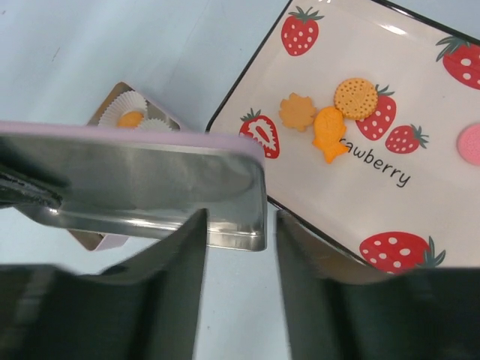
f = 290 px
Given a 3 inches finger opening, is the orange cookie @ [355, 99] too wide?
No.
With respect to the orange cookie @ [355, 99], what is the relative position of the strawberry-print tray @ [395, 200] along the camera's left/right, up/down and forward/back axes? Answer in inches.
Right by 1.6 inches / down by 4.5 inches / back by 0.4 inches.
